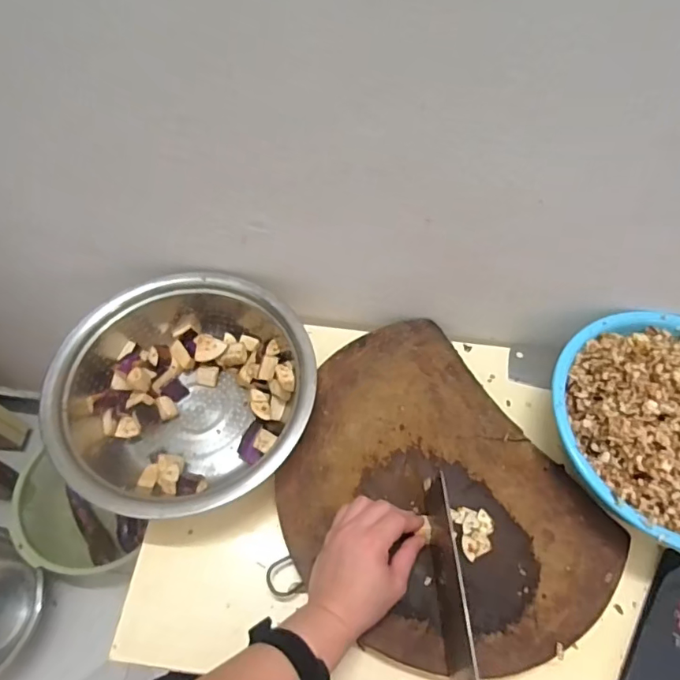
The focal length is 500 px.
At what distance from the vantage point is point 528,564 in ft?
1.634

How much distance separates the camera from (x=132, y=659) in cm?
47.6

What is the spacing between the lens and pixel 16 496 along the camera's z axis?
3.000 feet

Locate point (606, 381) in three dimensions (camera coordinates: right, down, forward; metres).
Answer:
(0.281, 0.044, 0.524)

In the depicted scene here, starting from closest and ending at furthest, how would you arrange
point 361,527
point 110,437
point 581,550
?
point 361,527 → point 581,550 → point 110,437

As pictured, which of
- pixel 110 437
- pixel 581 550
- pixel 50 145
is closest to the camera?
pixel 581 550

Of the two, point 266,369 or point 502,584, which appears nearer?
point 502,584

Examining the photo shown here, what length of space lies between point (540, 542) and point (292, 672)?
0.282m

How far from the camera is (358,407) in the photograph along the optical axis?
0.583m

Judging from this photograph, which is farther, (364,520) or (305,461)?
(305,461)

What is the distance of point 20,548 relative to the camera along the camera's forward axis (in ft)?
2.772

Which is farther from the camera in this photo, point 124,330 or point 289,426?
point 124,330

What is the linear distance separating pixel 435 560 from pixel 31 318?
1041 mm

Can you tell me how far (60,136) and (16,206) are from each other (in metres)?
0.172

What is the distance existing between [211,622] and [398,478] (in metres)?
0.236

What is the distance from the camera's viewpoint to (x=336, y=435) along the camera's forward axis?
563 millimetres

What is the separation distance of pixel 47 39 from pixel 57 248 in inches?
17.02

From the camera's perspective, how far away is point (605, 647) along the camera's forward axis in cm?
49.5

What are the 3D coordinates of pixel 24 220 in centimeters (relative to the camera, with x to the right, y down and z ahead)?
(-67.7, -25.6, 106.6)

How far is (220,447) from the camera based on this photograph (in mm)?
589

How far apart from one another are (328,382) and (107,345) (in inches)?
10.67

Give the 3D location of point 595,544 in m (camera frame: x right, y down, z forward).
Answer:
(0.262, 0.210, 0.511)

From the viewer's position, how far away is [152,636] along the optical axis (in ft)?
1.592
